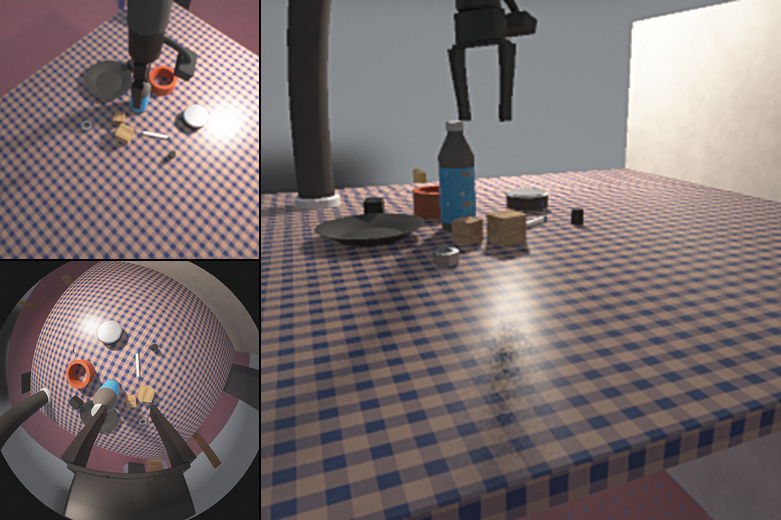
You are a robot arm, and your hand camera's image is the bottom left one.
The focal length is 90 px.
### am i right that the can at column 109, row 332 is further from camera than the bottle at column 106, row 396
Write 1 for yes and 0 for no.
1

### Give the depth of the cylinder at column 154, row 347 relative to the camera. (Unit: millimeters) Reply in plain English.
The camera sees the cylinder at column 154, row 347 at a depth of 260 mm.

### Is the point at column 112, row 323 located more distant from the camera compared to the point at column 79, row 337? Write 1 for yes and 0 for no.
0

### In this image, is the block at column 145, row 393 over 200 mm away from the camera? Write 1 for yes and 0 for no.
1

